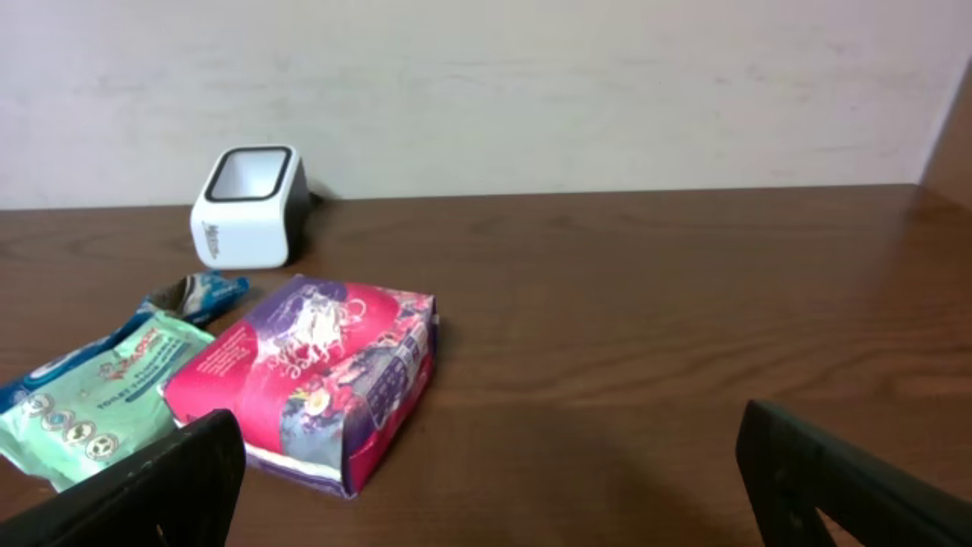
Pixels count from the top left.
Which would a lidar pulse from the camera bounce back from later: the scanner at (248, 205) or the purple-pink pack at (312, 373)?
the scanner

In the OpenGL convention, where the camera looks down the negative z axis, which object has a z value nearer to zero, the scanner at (248, 205) or the purple-pink pack at (312, 373)?
the purple-pink pack

Which side should I shove the scanner at (248, 205) from, left or right, so it slides out of the frame across the closer side edge?
right

If the gripper sweeps from the far left of the camera view to the far right, does it pass the scanner at (248, 205) after or before passing its current position?
before

A horizontal line sweeps up the photo from the bottom edge. Which of the scanner at (248, 205) or the purple-pink pack at (312, 373) does it touch first?
the purple-pink pack

